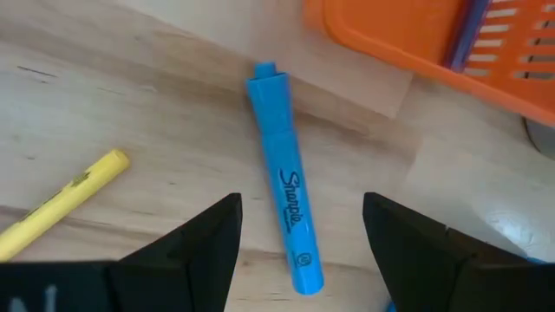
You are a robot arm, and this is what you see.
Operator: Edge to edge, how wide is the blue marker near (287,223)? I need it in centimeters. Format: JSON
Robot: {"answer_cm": 1.6}
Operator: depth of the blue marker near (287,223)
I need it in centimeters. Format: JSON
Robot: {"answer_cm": 13.7}
